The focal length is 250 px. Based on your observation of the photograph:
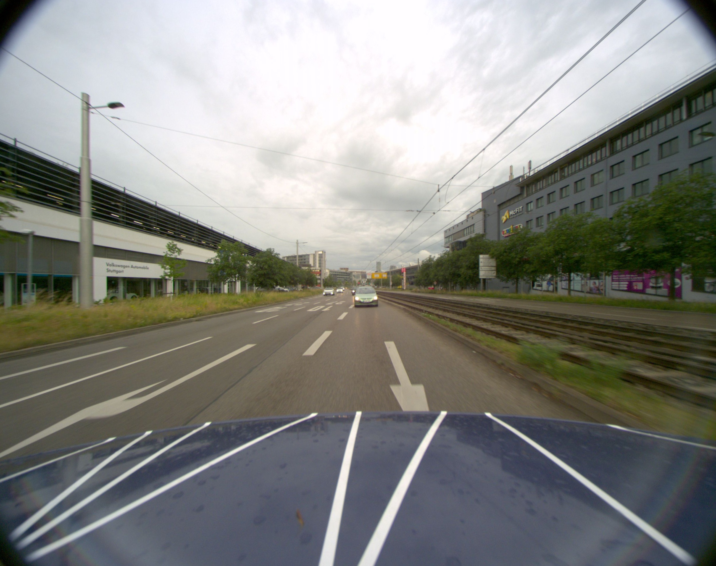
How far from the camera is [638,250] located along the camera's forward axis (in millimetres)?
18962

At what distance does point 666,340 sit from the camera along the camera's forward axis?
728 cm

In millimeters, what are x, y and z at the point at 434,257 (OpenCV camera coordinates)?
(21015, -7987, 70098)

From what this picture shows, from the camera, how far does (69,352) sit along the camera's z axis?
7.27 meters

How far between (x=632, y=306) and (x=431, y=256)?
172 ft

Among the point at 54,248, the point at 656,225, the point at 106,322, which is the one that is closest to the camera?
the point at 106,322

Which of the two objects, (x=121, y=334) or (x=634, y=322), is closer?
(x=121, y=334)

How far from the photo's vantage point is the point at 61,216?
21571 mm

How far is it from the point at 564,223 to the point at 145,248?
48.1 m

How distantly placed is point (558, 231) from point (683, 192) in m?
9.26

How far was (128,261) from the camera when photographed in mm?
27857

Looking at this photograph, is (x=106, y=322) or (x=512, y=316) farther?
(x=512, y=316)

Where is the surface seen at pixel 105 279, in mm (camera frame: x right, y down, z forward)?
(-25345, -602, 25046)

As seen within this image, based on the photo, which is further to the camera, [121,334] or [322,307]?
[322,307]

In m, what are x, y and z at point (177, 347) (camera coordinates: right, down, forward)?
(-5.41, 1.82, 7.47)

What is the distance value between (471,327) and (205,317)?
1334cm

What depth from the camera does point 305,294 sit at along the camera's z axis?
42.7m

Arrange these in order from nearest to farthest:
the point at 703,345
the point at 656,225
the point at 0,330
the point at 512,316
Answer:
the point at 703,345
the point at 0,330
the point at 512,316
the point at 656,225

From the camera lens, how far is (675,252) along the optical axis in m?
18.1

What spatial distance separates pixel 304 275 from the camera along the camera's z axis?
47322mm

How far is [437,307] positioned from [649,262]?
16.0m

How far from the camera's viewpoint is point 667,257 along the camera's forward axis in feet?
59.5

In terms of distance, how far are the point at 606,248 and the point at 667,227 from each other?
335cm
